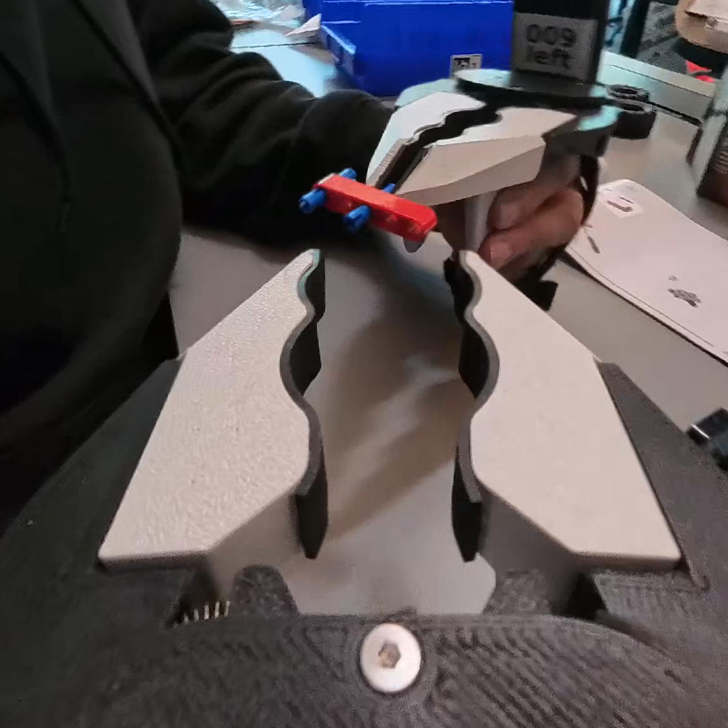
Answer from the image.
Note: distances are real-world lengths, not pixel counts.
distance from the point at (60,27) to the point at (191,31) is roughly 15.3 cm
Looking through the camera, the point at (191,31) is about 36.5 cm away.
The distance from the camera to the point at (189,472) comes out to 7.6 cm.
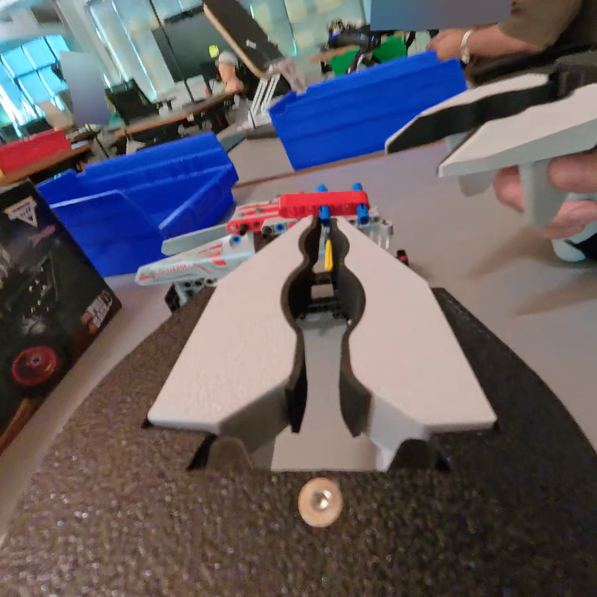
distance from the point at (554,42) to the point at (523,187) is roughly 82.5 cm
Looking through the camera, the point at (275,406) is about 7.2 cm away.
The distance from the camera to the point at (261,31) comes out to 106.1 cm.
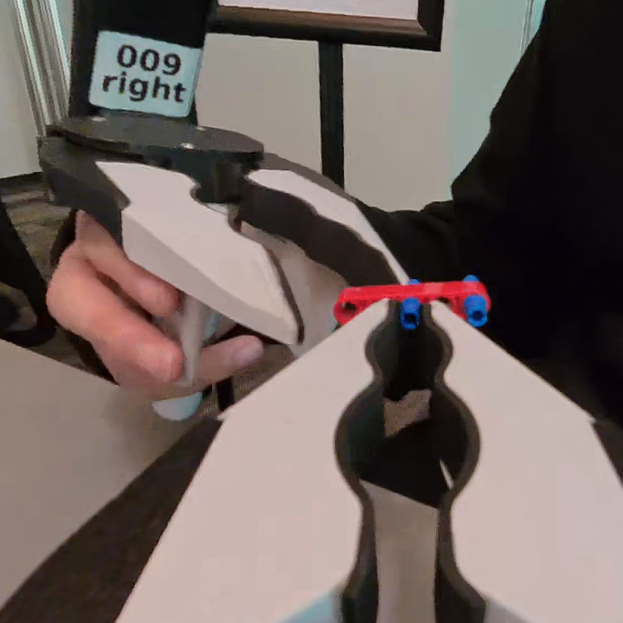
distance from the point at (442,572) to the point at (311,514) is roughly 1.9 cm
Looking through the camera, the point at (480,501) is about 7.7 cm away.
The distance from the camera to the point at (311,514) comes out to 7.9 cm.
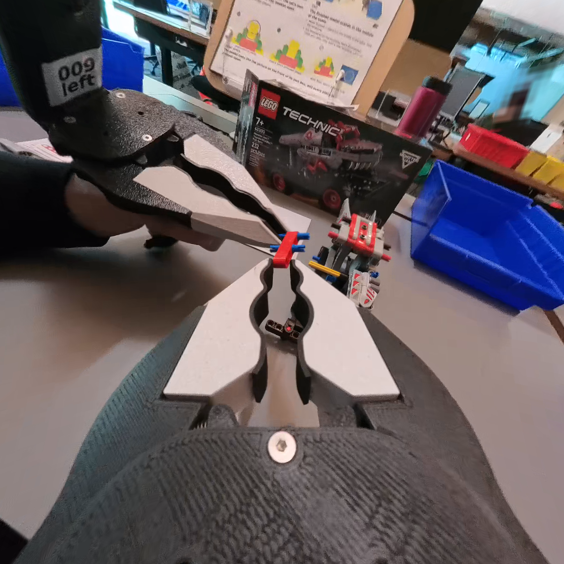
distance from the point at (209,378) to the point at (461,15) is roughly 178.8 cm
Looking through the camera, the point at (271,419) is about 16.9 cm away.
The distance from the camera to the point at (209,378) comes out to 6.7 cm.
